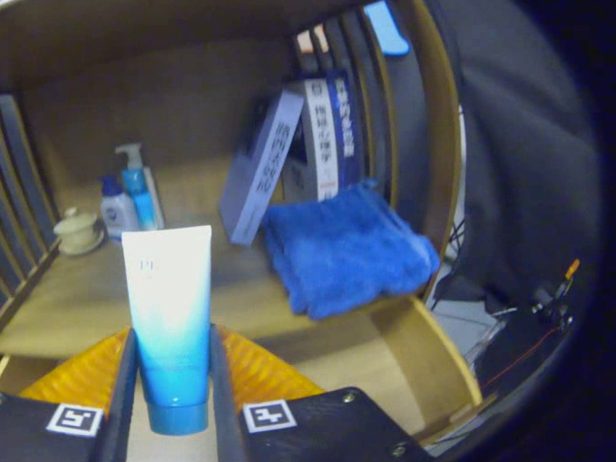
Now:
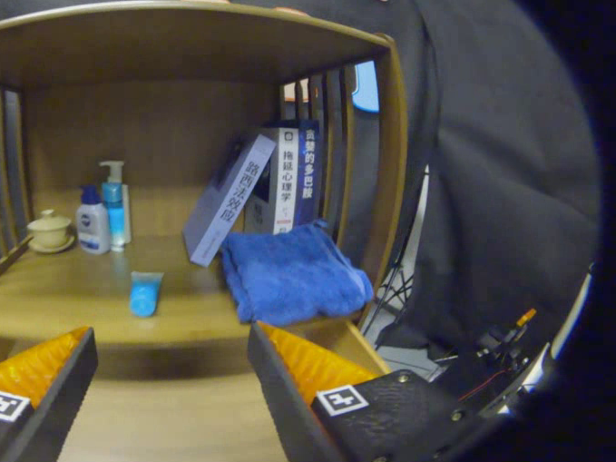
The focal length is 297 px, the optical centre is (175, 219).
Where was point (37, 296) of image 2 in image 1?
[73, 304]
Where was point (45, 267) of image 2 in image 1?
[79, 271]
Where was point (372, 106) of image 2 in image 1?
[399, 48]
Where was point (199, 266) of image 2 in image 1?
[241, 247]
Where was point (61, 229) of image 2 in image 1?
[88, 227]
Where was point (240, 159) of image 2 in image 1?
[267, 121]
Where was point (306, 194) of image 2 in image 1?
[347, 152]
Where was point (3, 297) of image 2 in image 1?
[39, 312]
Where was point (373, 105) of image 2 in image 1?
[400, 46]
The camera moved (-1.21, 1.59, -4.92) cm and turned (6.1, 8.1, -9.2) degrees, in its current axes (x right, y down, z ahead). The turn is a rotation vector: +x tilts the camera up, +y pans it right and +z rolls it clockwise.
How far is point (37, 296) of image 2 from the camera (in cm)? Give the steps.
Same point in image 1: (73, 304)
Lens distortion: too large to triangulate
Depth by eye ≈ 37.8 cm
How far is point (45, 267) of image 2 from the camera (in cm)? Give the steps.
Same point in image 1: (79, 271)
Lens distortion: too large to triangulate
Depth by eye ≈ 47.0 cm
